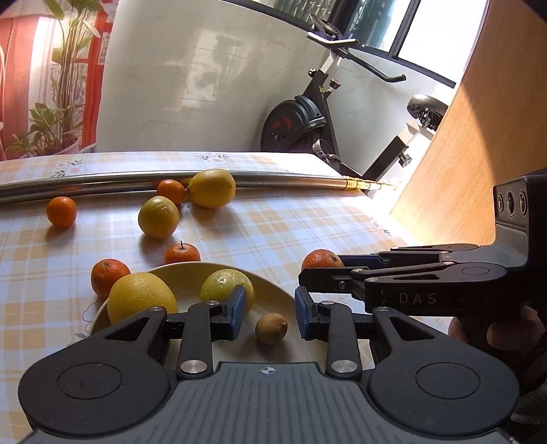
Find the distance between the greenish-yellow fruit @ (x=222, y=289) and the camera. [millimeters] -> 196 mm
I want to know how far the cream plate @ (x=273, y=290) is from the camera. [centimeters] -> 23.9 cm
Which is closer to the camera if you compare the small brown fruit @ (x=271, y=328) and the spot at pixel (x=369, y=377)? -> the spot at pixel (x=369, y=377)
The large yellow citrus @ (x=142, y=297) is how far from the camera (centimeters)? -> 15.2 cm
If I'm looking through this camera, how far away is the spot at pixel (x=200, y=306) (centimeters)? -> 9.9 cm
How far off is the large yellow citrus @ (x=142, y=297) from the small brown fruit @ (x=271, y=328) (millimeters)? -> 104 mm
